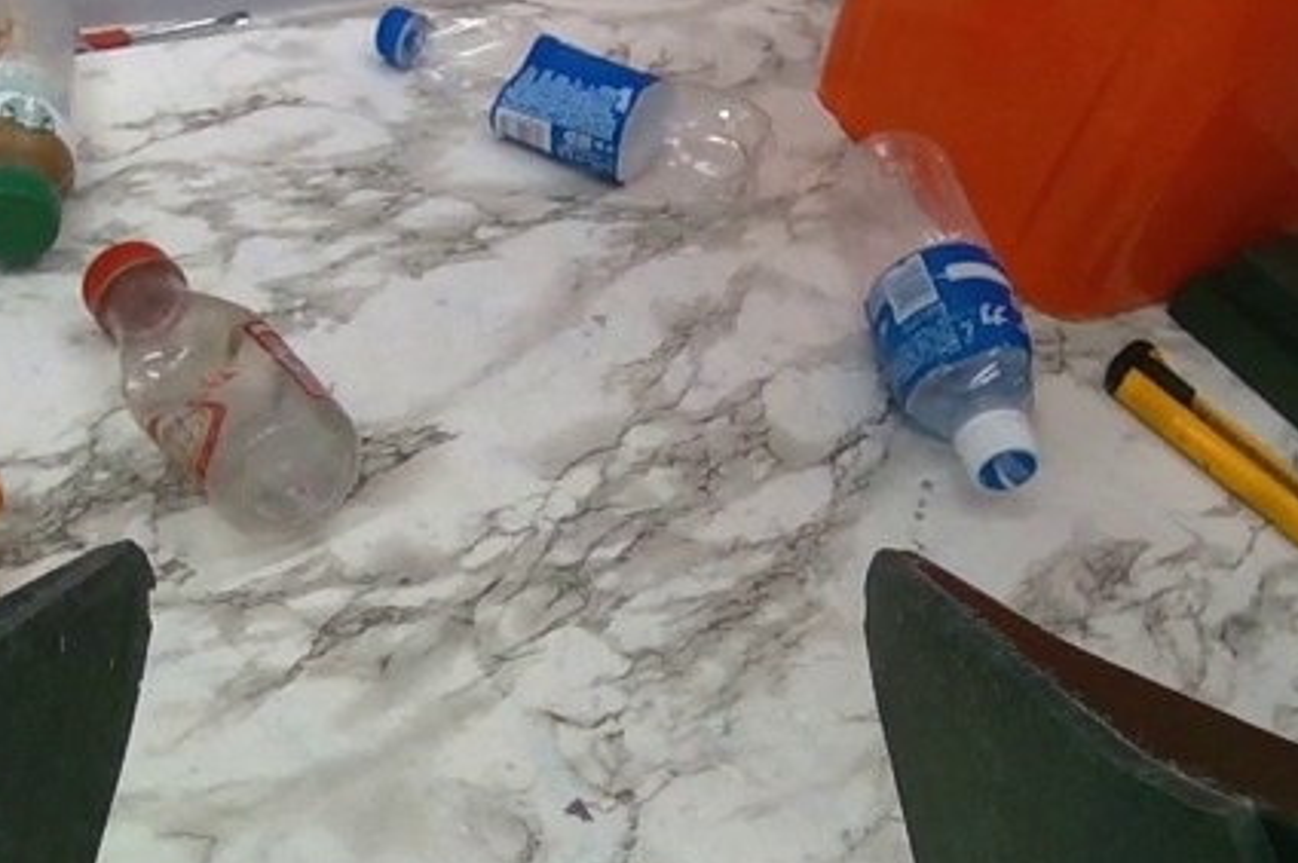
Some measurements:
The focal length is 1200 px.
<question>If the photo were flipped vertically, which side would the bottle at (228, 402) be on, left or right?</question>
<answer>left</answer>
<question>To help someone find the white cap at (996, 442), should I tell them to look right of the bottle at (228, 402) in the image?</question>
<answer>yes</answer>
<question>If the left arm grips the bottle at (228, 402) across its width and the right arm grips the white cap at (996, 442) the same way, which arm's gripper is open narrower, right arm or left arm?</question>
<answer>right arm</answer>
